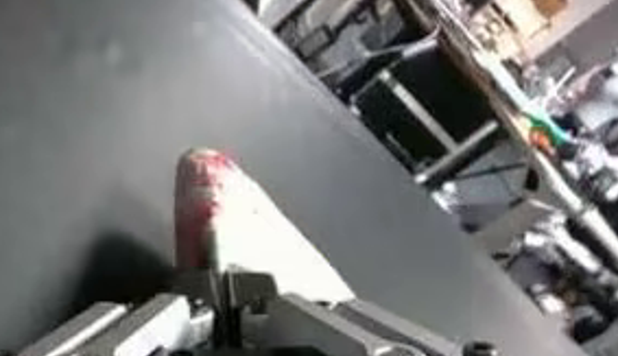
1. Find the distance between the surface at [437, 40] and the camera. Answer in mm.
2276 mm
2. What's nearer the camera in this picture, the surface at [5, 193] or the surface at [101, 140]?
the surface at [5, 193]
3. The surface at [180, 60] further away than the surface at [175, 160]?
yes
